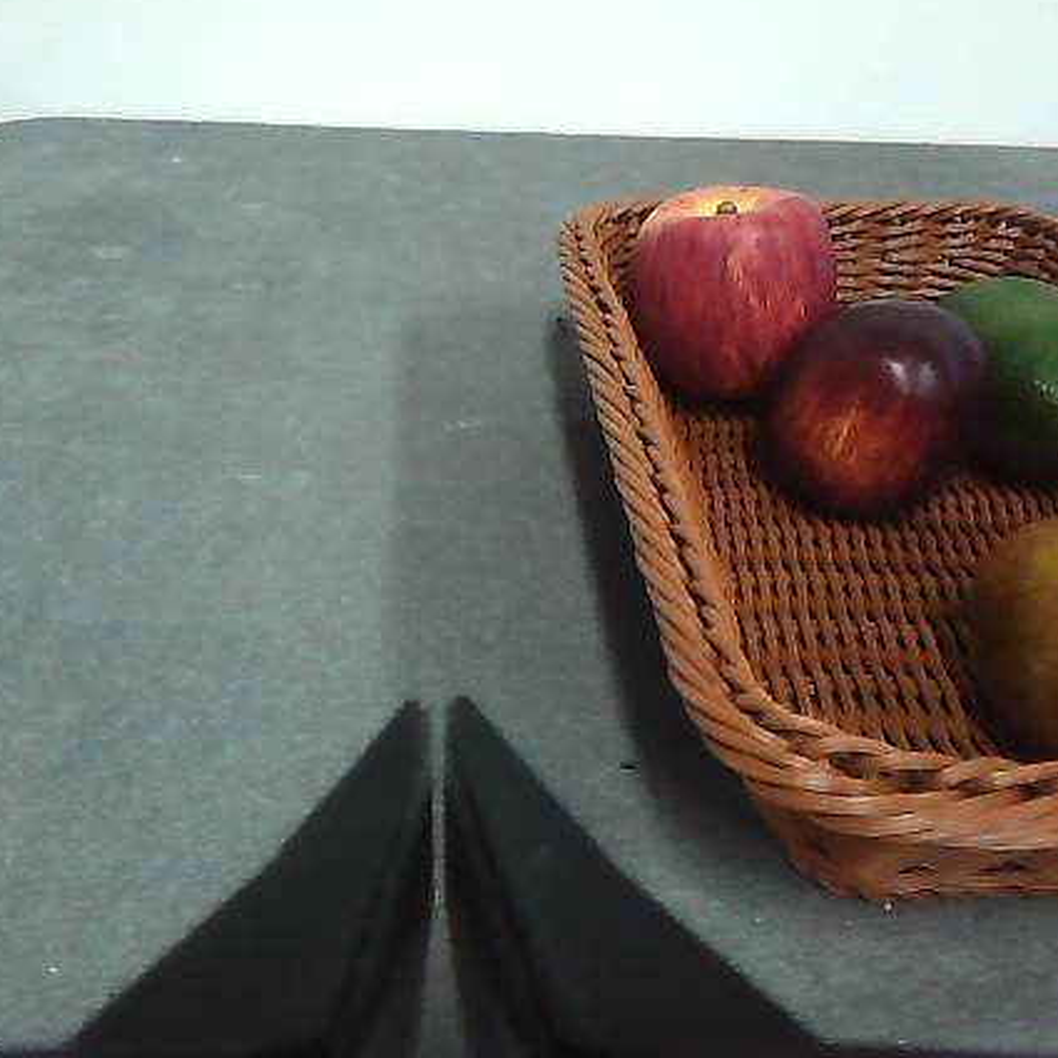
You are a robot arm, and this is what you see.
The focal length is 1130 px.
Of the dark red fruit at column 875, row 402 and the brown wicker basket at column 695, row 613, the lower depth value goes to the brown wicker basket.
The estimated depth of the red apple at column 733, row 287 from the camera is 14.1 inches.
The physical width of the dark red fruit at column 875, row 402 comes out to 2.2 inches.
The actual distance between the green fruit at column 1041, row 374 and the brown wicker basket at column 695, row 613 is close to 6.9 inches.
